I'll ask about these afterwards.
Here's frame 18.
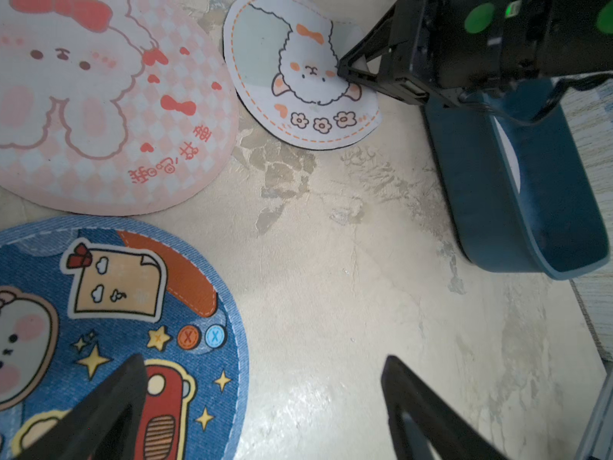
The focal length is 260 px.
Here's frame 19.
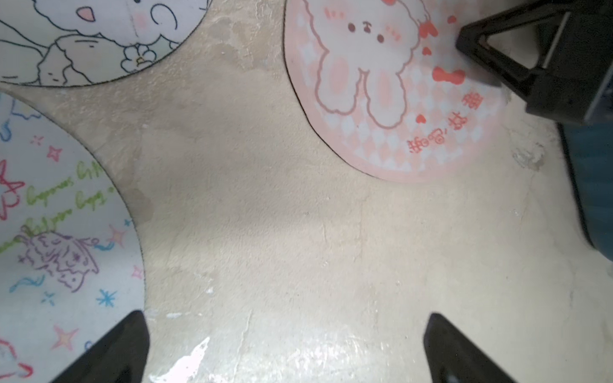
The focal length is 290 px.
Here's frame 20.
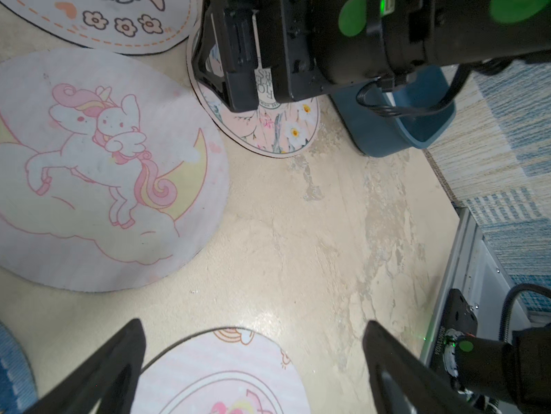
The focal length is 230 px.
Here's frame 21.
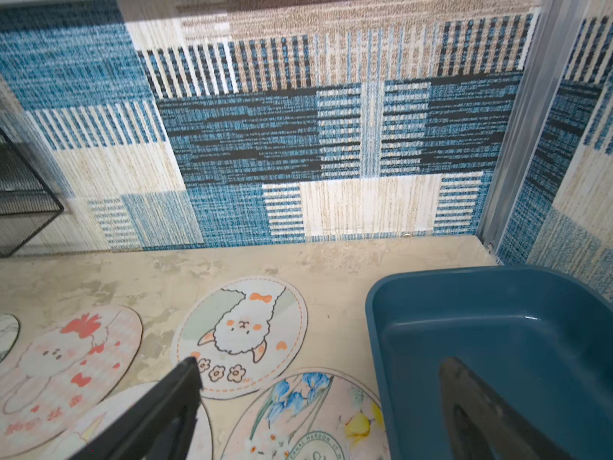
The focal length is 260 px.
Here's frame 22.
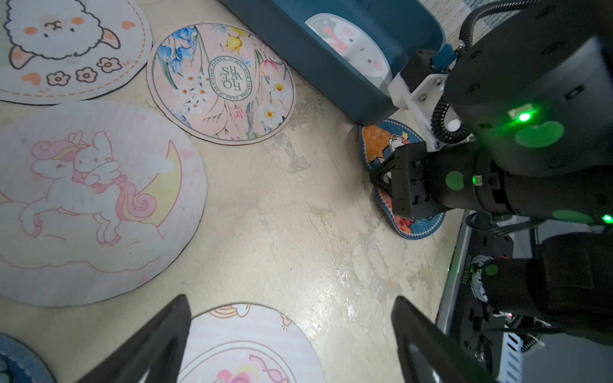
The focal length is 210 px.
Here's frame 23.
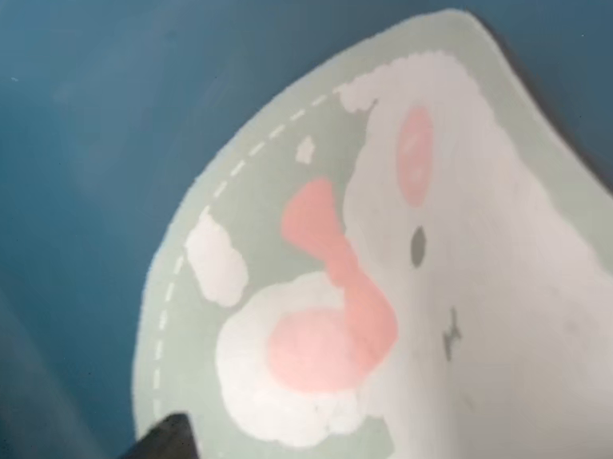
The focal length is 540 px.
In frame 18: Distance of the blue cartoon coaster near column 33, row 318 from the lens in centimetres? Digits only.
11.2
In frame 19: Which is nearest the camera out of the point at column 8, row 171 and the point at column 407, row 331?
point at column 8, row 171
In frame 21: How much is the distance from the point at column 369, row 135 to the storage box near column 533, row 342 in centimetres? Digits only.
34.1
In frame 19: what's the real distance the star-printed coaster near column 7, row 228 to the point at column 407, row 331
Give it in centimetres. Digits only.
23.0
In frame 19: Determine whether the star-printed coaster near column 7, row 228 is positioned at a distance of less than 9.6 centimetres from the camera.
no
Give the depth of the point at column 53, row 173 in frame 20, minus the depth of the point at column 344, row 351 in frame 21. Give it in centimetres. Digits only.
-17.8
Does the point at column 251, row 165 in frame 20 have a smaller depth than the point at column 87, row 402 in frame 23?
no
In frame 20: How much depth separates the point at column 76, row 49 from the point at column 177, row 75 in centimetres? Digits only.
4.5
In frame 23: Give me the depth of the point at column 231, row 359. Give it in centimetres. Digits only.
15.6
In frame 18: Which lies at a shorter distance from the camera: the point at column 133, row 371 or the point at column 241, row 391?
point at column 133, row 371
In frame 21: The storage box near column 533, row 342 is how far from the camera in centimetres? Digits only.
29.6
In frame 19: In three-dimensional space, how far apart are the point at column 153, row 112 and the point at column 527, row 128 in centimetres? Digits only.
30.5
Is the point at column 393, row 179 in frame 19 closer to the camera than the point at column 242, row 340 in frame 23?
no
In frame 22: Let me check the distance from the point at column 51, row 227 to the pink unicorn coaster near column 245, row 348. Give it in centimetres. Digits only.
18.5
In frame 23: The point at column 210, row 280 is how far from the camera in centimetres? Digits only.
16.3
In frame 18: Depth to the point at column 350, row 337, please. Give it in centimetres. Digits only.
22.1
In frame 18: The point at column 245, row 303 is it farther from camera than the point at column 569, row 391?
no
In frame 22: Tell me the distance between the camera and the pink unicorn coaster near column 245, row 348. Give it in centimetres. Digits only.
19.0
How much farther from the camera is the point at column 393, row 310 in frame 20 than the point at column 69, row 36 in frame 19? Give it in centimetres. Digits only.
18.2
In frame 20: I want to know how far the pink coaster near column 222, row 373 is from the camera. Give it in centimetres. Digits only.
17.6
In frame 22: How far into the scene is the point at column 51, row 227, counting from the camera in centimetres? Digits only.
17.2
